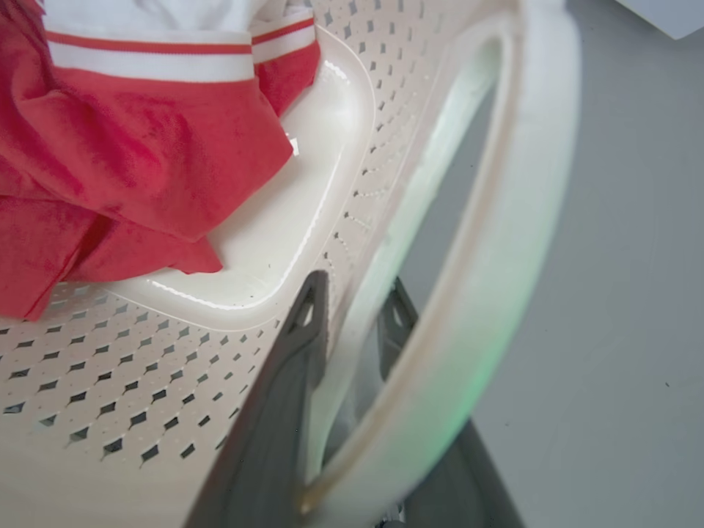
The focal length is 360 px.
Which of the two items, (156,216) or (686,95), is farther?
(686,95)

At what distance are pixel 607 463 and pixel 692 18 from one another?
481 millimetres

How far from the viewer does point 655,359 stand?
1.297 feet

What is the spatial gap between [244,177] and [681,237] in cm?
46.8

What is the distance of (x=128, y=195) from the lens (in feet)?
0.532

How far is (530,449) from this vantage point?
39.2 centimetres

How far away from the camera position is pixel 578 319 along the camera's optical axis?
392mm

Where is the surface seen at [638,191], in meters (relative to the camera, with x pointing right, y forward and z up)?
(0.311, 0.390, 0.079)

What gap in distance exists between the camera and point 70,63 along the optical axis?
0.147 m

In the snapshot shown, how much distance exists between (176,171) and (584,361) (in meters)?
0.430

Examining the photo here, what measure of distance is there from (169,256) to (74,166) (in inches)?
2.48

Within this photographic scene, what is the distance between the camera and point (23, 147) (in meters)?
0.145

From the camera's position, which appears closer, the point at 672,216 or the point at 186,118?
the point at 186,118

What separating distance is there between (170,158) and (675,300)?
507 millimetres

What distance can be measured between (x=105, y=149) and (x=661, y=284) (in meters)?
0.515

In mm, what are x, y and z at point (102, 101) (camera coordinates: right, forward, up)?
(-110, 154, 72)

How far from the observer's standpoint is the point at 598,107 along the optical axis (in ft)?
1.258

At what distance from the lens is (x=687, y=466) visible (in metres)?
0.398

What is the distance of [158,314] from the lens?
219 mm

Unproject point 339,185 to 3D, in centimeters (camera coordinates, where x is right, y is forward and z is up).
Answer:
(-0.8, 24.0, 5.2)
